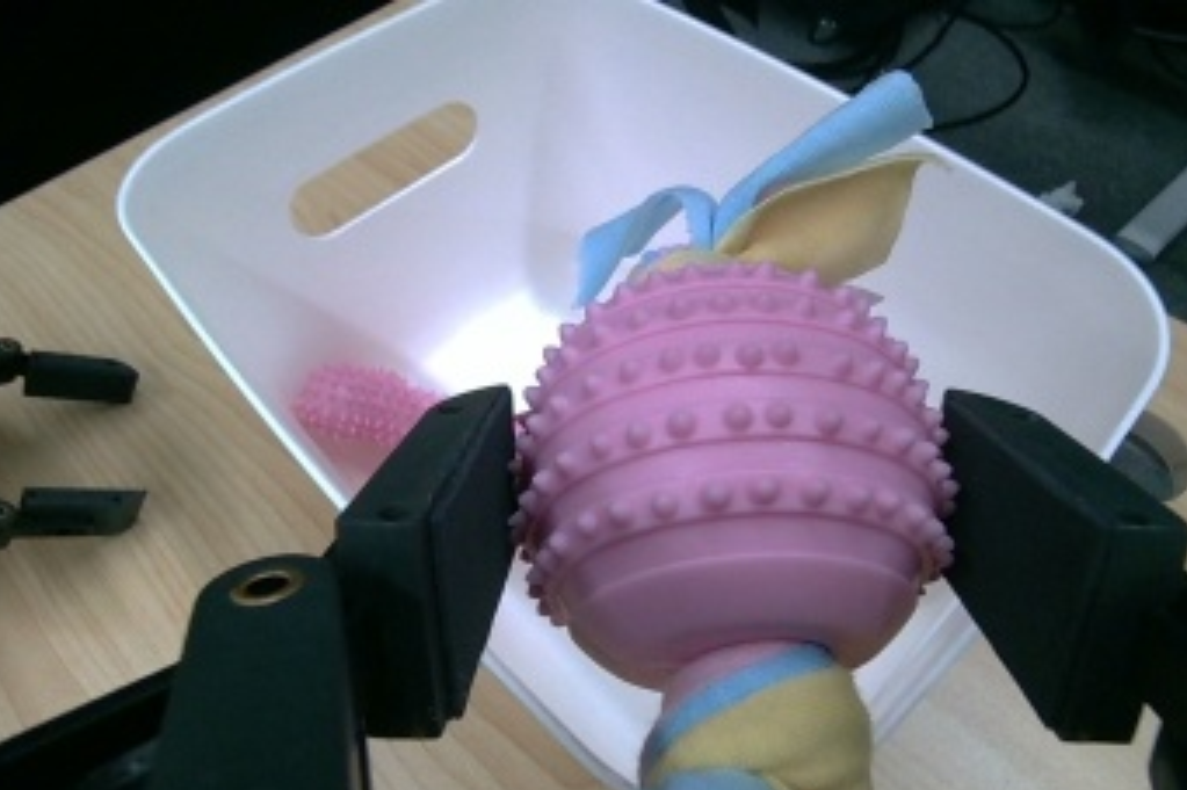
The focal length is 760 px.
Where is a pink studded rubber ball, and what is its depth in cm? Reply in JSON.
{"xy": [739, 492], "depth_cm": 7.6}
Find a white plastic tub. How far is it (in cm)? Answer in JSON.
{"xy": [624, 106], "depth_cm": 30.6}
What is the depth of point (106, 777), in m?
0.061
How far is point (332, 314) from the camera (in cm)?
30.8
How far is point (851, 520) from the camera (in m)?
0.079
